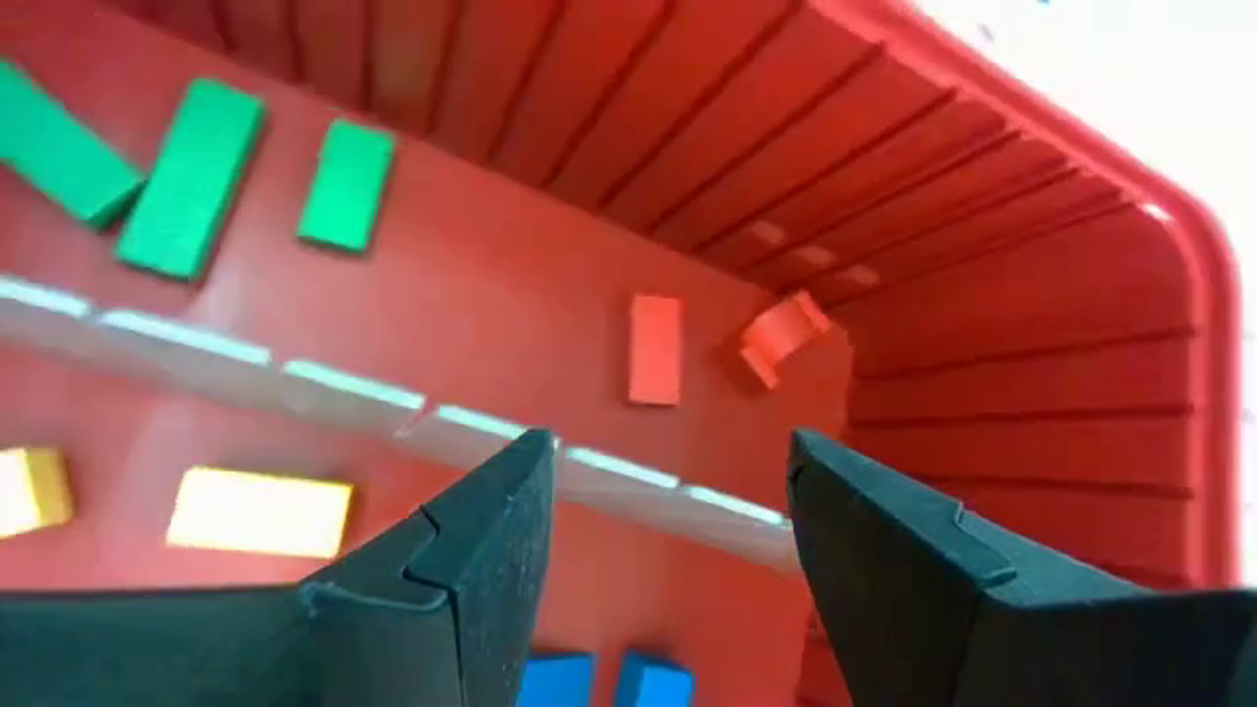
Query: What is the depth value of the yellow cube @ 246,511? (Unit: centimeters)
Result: 25.8 centimeters from the camera.
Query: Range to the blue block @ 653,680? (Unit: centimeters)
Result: Around 31.3 centimeters.
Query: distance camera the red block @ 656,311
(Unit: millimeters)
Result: Close to 358 millimeters.
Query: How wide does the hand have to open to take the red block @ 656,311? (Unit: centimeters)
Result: Looks like 2.9 centimeters.
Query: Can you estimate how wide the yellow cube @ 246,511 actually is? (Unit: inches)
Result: roughly 1.2 inches
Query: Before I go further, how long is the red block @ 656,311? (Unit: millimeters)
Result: About 59 millimeters, I think.
